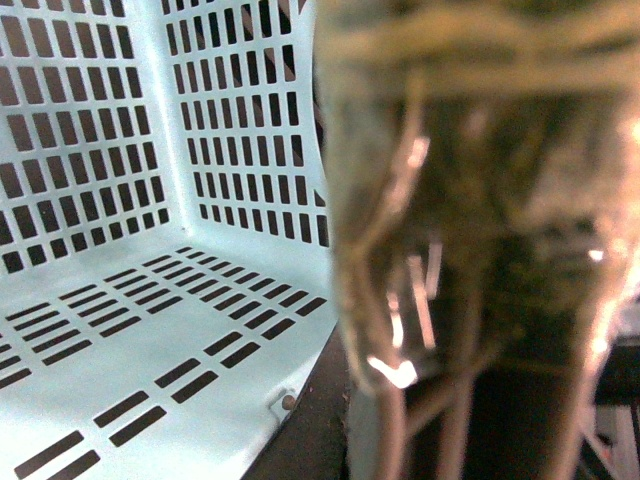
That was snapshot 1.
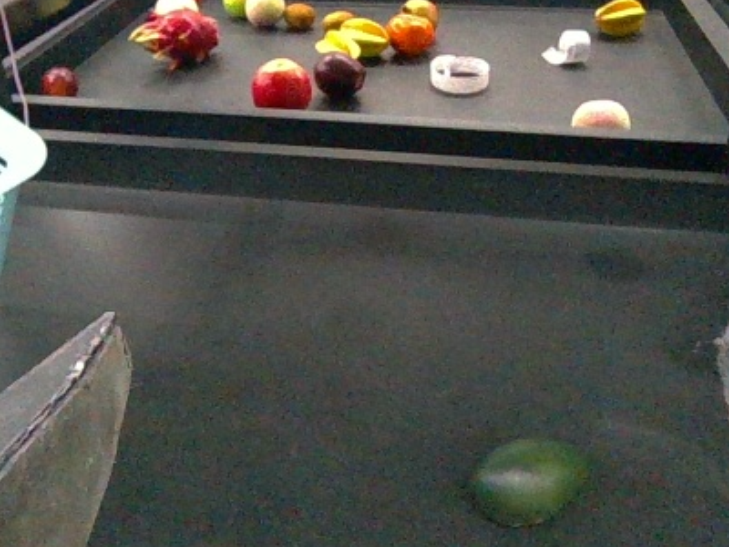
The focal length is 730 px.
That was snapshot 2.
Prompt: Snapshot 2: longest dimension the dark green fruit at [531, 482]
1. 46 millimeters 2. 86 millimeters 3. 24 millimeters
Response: 2

